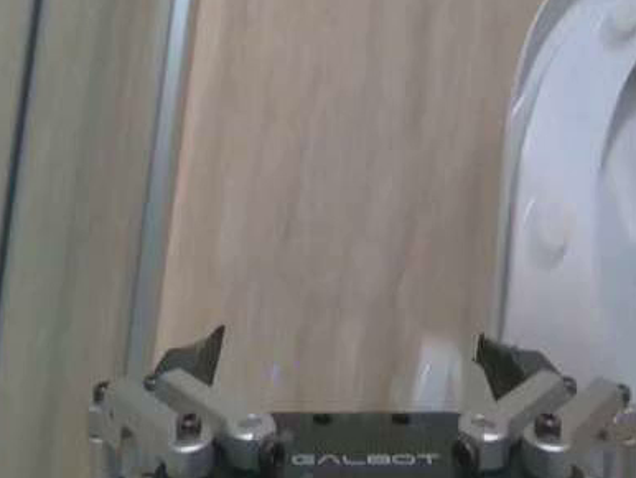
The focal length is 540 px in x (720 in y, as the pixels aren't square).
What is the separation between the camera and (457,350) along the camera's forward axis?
2.663 feet

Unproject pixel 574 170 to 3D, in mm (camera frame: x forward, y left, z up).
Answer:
(499, -244, 49)

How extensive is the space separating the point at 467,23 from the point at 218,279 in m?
0.482

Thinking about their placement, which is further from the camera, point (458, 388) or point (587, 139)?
point (458, 388)

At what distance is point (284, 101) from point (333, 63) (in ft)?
0.287

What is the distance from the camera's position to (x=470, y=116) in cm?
81.1

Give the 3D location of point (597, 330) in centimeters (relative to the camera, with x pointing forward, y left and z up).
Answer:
(47.4, -25.0, -6.1)

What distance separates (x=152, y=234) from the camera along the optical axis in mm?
774

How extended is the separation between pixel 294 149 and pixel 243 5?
0.602 ft

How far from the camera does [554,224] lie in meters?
0.485

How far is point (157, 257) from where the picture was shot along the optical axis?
2.572 feet

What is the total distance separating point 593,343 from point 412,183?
0.376m

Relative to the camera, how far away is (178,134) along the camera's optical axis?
79.8 cm

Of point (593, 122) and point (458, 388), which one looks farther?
point (458, 388)

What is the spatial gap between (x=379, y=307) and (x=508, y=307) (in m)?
0.343

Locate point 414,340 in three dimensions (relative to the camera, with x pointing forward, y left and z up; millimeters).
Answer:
(811, -145, -113)

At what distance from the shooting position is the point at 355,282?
81.0cm

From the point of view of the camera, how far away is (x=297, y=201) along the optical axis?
0.809 meters

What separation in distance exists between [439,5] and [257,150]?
32.8 centimetres

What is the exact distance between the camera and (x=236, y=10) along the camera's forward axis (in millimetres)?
806

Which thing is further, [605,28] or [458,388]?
[458,388]
